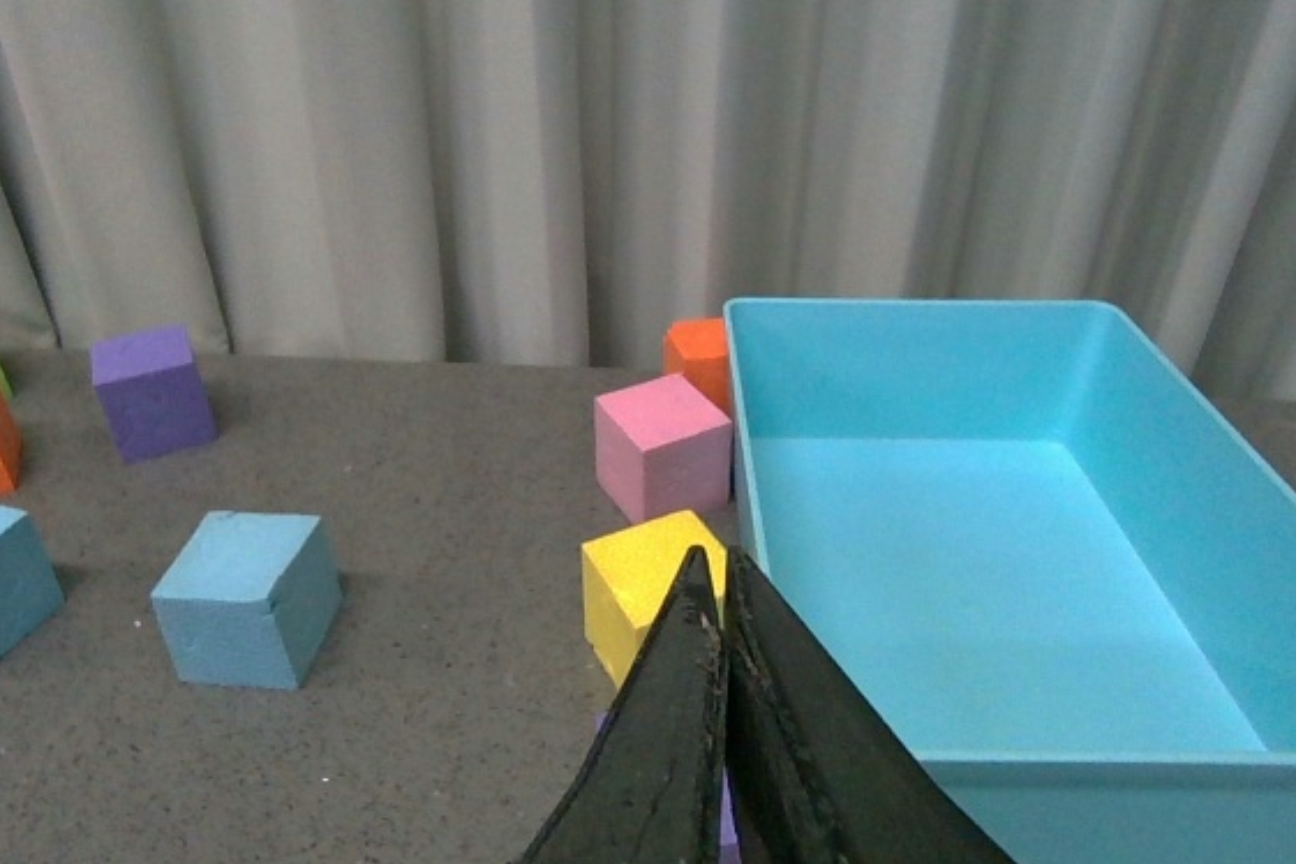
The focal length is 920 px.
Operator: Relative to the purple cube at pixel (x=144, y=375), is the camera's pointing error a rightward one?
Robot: Yes
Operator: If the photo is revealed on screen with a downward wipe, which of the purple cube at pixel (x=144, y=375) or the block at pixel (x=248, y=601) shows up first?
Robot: The purple cube
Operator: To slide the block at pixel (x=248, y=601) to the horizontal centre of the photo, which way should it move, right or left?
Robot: Right
